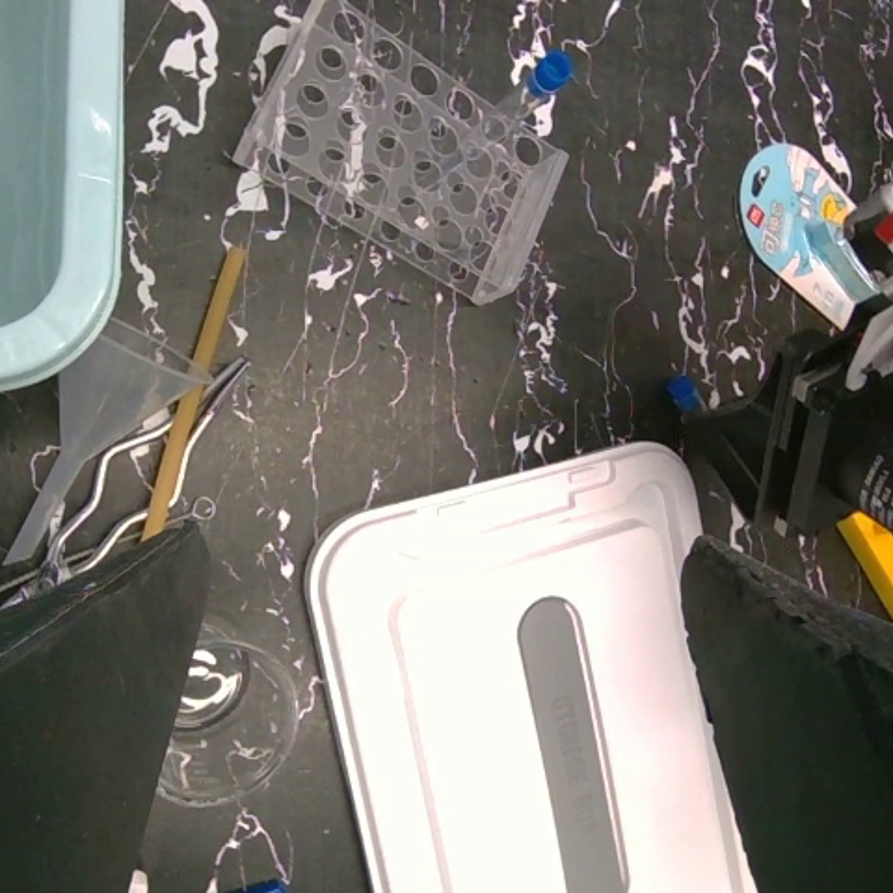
Is the separation between the lid and the tool tip below 0.5 m?
Yes.
